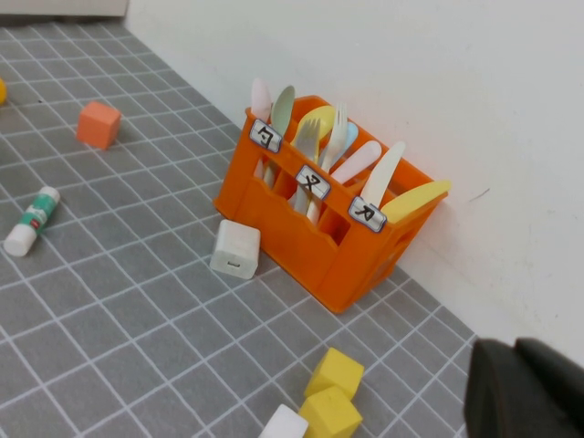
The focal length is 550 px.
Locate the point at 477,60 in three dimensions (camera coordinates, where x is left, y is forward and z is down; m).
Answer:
(-0.191, 0.569, -0.174)

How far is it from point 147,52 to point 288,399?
1.929ft

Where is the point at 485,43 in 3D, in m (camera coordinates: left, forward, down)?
(-0.196, 0.559, -0.189)

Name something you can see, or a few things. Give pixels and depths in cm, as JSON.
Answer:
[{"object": "holder", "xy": [319, 241], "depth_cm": 56.5}]

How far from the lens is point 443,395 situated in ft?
1.829

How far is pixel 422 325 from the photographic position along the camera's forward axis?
24.49 inches

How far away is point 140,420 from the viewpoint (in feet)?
1.369

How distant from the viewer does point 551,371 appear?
99 mm

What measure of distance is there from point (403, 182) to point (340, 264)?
148mm

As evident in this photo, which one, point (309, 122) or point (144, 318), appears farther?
point (309, 122)

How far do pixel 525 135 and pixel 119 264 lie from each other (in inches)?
16.40

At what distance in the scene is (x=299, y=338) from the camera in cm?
54.0

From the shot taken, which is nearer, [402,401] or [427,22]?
[402,401]

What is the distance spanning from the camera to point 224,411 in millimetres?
450

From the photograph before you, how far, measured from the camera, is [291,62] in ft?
2.350

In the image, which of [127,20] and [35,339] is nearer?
[35,339]

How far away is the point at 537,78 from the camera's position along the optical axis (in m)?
0.538

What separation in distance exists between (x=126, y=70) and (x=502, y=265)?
0.555m
